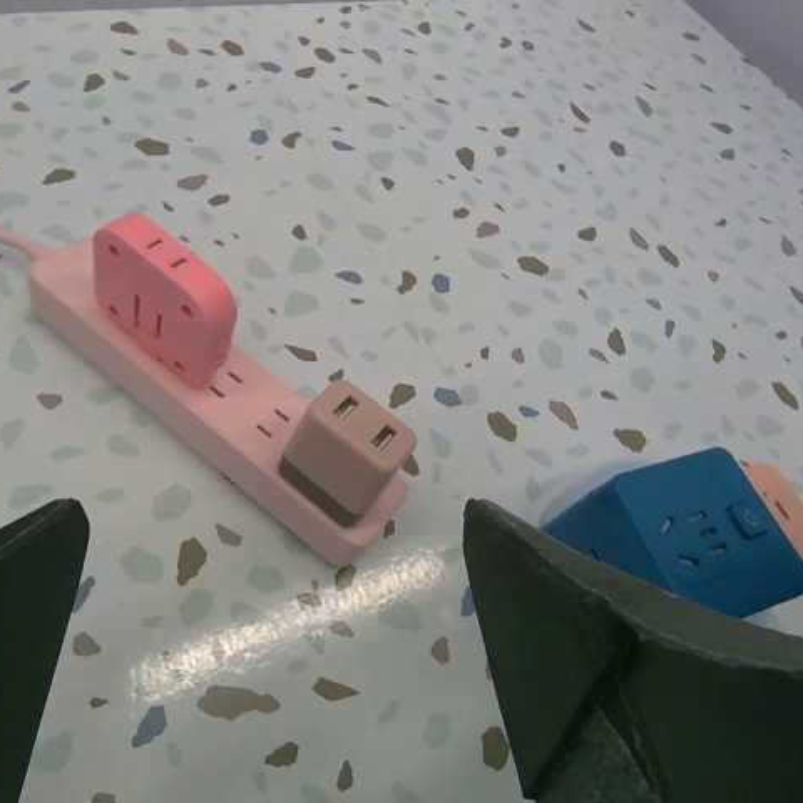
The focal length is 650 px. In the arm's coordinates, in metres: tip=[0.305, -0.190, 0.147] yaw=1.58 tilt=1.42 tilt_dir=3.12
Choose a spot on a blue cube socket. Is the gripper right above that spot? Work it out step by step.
Blue cube socket: pixel (683, 522)
Where the gripper would land: (227, 651)
Offset right in the image ≈ 0.154 m
Offset up in the image ≈ 0.030 m
Image right, in the arm's axes = (cos(yaw), sin(yaw)) = (cos(1.58), sin(1.58)) = (-0.009, 1.000)
Image up, in the arm's axes = (-sin(yaw), cos(yaw)) = (-1.000, -0.009)
Move = offset right × image right + offset up × image up = 0.154 × (-0.009, 1.000) + 0.030 × (-1.000, -0.009) = (-0.031, 0.154) m
Goal = tip + move = (0.305, -0.190) + (-0.031, 0.154) = (0.274, -0.036) m
Distance to move = √((-0.031)² + 0.154²) = 0.157 m
Lined up (within 0.02 m)? 0.157 ≥ 0.02, so no
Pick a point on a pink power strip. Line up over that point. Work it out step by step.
Pink power strip: pixel (240, 419)
Where the gripper would land: (227, 651)
Offset right in the image ≈ -0.002 m
Offset up in the image ≈ 0.088 m
Image right, in the arm's axes = (cos(yaw), sin(yaw)) = (cos(1.58), sin(1.58)) = (-0.009, 1.000)
Image up, in the arm's axes = (-sin(yaw), cos(yaw)) = (-1.000, -0.009)
Move = offset right × image right + offset up × image up = -0.002 × (-0.009, 1.000) + 0.088 × (-1.000, -0.009) = (-0.088, -0.003) m
Goal = tip + move = (0.305, -0.190) + (-0.088, -0.003) = (0.217, -0.193) m
Distance to move = √((-0.088)² + (-0.003)²) = 0.088 m
Lined up to begin with (within 0.02 m)? 0.088 ≥ 0.02, so no
